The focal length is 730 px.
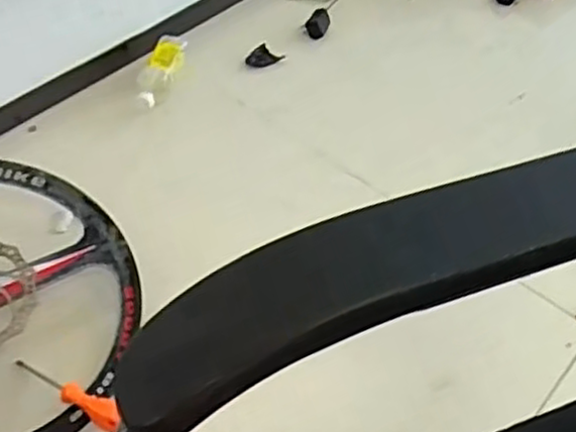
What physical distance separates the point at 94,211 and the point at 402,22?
812 millimetres

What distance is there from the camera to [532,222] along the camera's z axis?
280 mm

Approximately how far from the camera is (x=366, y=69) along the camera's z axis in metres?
1.389

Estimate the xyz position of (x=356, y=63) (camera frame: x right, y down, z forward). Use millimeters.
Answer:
(132, -294, 1398)

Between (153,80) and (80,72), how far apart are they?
13.8cm

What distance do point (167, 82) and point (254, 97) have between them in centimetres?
15.5

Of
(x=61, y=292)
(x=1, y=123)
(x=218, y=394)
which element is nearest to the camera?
(x=218, y=394)

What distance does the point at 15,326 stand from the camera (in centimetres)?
88.4

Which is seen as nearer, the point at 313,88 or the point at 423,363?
the point at 423,363

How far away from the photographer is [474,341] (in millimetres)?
988

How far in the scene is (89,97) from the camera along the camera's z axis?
1.297m

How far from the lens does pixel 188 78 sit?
1309 millimetres

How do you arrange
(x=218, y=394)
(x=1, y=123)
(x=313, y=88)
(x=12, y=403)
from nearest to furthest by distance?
1. (x=218, y=394)
2. (x=12, y=403)
3. (x=1, y=123)
4. (x=313, y=88)

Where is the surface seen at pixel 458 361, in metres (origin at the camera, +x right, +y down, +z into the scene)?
(0.228, 0.195, 0.973)

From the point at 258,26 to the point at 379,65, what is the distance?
248mm

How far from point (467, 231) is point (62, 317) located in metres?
0.840

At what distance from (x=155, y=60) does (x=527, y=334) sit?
77.6cm

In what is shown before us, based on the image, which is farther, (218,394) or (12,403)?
(12,403)

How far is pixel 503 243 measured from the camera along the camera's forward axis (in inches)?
10.77

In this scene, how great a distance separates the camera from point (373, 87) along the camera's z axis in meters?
1.355

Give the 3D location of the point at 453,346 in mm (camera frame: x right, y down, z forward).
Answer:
(223, 176, 979)

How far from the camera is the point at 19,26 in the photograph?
113.5 centimetres

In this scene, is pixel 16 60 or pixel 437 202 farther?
pixel 16 60
